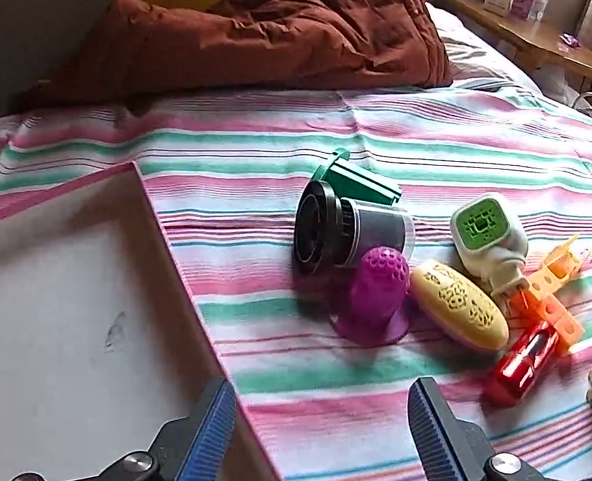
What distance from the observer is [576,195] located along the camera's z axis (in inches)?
14.45

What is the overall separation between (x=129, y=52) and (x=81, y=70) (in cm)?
5.4

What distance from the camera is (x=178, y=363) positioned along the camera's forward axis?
0.634 ft

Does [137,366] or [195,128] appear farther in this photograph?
[195,128]

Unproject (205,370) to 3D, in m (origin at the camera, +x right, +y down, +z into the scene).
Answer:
(-0.047, 0.065, 0.192)

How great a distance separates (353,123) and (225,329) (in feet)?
0.815

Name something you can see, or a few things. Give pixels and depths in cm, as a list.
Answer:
- purple cone [379, 289]: 20.6 cm
- grey-black cylinder [343, 234]: 22.4 cm
- brown quilt [278, 26]: 37.7 cm

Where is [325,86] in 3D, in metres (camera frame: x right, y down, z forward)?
(0.030, -0.170, 0.417)

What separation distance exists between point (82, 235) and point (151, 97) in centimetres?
19.5

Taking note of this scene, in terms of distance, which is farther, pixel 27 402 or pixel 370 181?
pixel 370 181

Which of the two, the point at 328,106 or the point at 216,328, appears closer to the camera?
the point at 216,328

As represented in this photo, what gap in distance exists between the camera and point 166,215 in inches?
10.55

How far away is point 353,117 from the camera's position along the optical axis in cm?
38.3

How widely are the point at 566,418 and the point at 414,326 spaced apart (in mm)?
119

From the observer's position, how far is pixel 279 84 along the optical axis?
40.6 centimetres

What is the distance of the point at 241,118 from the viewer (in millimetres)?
367

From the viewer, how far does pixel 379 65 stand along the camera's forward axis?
1.402 ft

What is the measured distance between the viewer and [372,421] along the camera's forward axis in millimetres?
186
